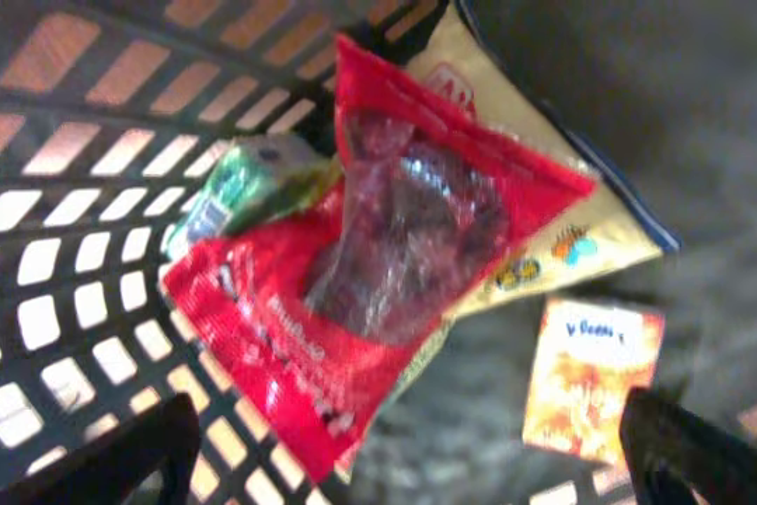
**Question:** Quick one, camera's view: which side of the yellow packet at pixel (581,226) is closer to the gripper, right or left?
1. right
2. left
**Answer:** 2

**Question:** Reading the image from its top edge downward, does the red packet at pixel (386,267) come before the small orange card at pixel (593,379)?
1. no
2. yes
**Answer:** 2

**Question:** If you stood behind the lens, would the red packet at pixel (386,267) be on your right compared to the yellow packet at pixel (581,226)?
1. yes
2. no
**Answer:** 2

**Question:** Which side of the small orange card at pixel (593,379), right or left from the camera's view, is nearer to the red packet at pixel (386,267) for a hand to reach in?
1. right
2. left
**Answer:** 2

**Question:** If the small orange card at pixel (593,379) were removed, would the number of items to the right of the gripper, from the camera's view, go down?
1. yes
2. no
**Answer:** 1

